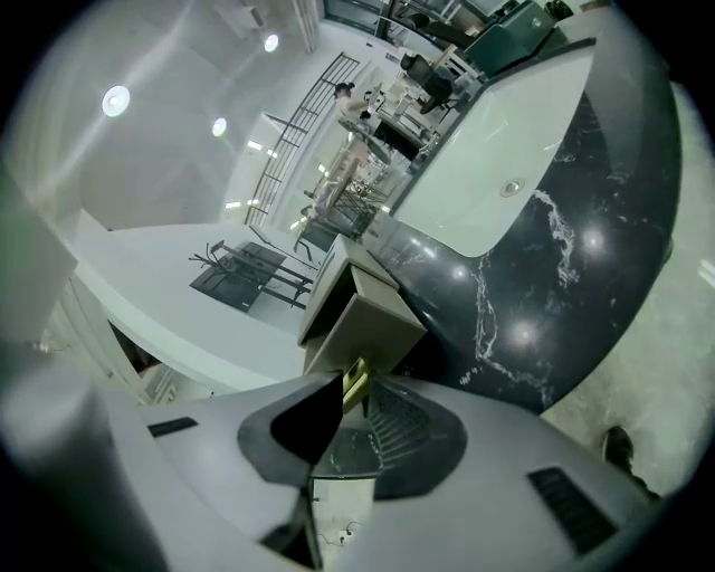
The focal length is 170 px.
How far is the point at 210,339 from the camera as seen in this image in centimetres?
48.4

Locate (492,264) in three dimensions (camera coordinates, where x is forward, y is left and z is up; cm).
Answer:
(9.3, -8.8, 1.6)

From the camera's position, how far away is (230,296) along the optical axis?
1.391 metres

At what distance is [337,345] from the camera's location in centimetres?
11.0

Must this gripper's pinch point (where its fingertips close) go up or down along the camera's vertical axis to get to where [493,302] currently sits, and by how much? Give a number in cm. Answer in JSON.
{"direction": "up", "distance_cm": 4.6}

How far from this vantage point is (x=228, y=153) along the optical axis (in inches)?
142.27

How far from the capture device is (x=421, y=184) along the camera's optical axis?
291 millimetres

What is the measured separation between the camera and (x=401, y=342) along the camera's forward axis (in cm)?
11.1

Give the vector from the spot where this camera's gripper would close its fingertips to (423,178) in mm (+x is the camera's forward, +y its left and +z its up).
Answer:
(188, -142, 279)

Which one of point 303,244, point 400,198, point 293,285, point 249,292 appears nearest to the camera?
point 400,198

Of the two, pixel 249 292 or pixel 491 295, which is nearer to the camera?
pixel 491 295

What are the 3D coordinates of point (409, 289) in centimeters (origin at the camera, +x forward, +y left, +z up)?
(16.3, -5.2, -0.1)

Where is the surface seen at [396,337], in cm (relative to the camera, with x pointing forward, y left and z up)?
(11.0, -2.6, -3.3)

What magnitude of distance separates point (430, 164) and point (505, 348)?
1.241ft

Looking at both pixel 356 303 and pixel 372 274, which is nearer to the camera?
pixel 356 303

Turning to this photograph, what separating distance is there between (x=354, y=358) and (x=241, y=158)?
7049 mm

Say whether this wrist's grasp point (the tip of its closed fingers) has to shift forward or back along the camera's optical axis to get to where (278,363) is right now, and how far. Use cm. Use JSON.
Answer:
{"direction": "forward", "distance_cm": 48.3}

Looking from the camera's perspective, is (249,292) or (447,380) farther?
(249,292)

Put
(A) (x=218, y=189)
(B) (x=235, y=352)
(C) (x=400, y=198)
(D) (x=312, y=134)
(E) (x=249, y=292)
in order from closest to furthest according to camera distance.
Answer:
1. (C) (x=400, y=198)
2. (B) (x=235, y=352)
3. (E) (x=249, y=292)
4. (D) (x=312, y=134)
5. (A) (x=218, y=189)

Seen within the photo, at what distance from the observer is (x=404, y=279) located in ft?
0.589

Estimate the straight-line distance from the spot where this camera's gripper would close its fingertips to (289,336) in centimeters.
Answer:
70.1

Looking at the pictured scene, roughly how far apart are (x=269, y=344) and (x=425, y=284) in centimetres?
68.1

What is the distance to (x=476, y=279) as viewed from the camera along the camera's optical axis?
99 millimetres

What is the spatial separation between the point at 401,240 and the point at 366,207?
2641 mm

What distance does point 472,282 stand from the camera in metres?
0.102

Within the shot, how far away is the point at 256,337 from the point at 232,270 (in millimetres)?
1363

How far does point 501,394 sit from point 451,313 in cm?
6.0
